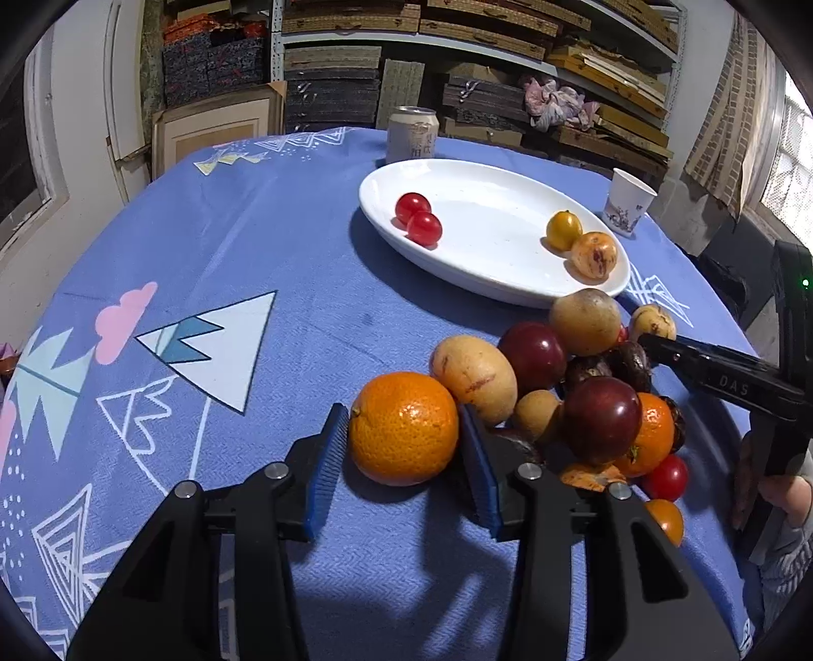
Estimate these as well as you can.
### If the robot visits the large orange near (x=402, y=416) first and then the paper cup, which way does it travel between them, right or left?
right

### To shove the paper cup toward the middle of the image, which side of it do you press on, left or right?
right

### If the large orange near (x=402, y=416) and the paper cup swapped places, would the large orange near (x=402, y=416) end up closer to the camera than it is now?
no

